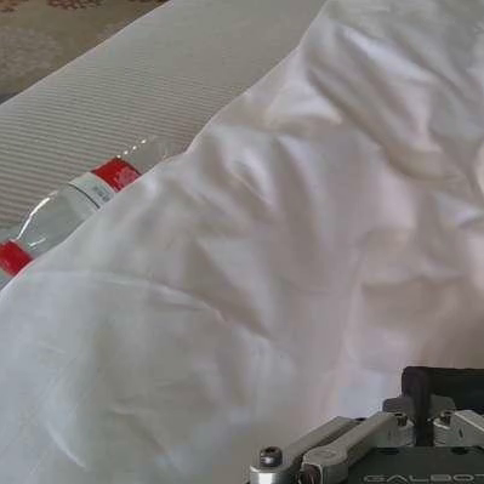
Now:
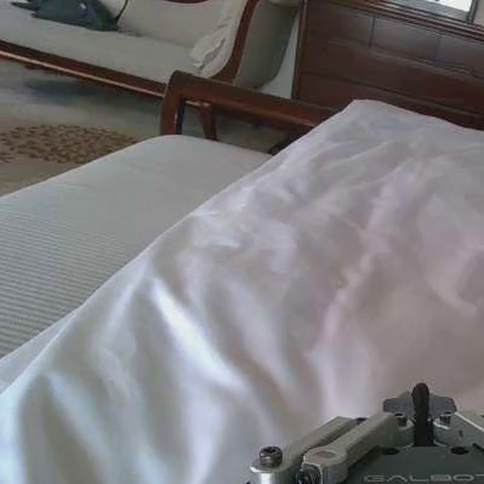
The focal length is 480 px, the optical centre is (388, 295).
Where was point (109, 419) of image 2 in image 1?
[358, 94]
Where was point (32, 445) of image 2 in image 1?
[325, 99]
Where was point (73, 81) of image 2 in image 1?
out of view
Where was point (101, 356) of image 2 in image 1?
[334, 66]
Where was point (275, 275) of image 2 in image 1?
[430, 23]
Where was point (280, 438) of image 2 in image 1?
[466, 108]
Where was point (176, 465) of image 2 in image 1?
[407, 116]
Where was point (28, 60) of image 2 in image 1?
out of view
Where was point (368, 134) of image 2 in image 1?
out of view
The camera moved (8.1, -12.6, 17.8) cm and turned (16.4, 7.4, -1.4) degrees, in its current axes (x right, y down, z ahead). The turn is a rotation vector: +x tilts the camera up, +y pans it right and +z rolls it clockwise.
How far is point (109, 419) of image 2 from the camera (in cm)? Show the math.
Same point in image 1: (358, 94)
Lens distortion: small
Corrected for the turn = (358, 94) rotated by (-16.4, -7.4, 1.4) degrees = (302, 239)
Shift in x = 302 − 109 = 193 px
Pixels from centre = 302 − 388 = -86 px
Depth = (focal length × move right − pixels from centre × move ahead) / shift = (480 × 8.1 − (-86) × 17.8) / 193 = (3888 − (-1530.8)) / 193 = 5418.8 / 193 = 28.1 cm
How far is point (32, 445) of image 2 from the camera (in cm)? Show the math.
Same point in image 1: (325, 99)
Lens distortion: small
Corrected for the turn = (325, 99) rotated by (-16.4, -7.4, 1.4) degrees = (270, 241)
Shift in x = 270 − 32 = 238 px
Pixels from centre = 270 − 388 = -118 px
Depth = (focal length × move right − pixels from centre × move ahead) / shift = (480 × 8.1 − (-118) × 17.8) / 238 = (3888 − (-2100.4)) / 238 = 5988.4 / 238 = 25.2 cm
